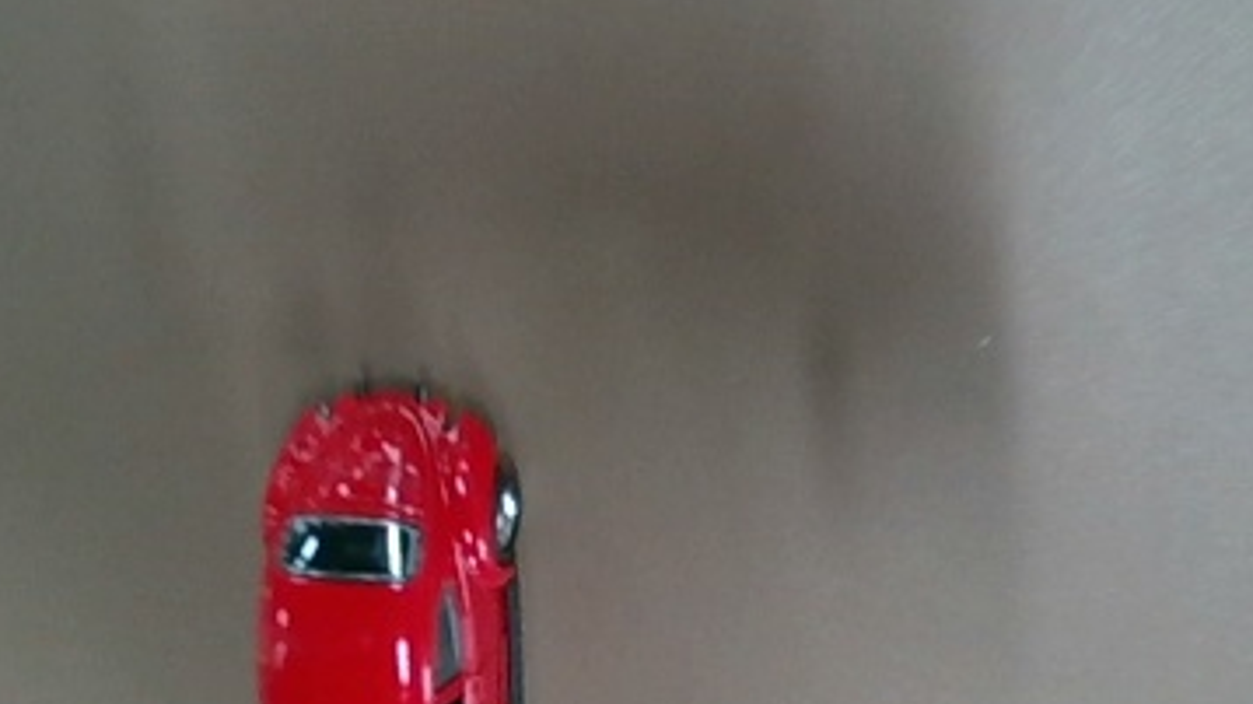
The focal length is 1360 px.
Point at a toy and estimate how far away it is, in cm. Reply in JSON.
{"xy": [397, 695], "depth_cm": 19.1}
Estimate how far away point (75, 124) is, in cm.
21.4
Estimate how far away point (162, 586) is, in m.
0.24
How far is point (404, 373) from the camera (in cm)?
21.2
